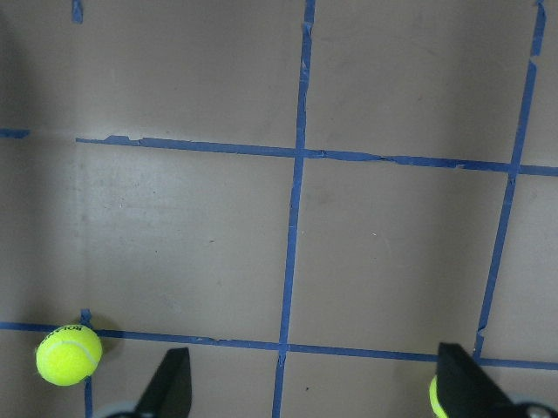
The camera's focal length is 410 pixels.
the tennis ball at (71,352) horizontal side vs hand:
Left
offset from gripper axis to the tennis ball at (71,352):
Left 24.5 cm / down 13.2 cm
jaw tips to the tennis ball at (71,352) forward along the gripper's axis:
27.4 cm
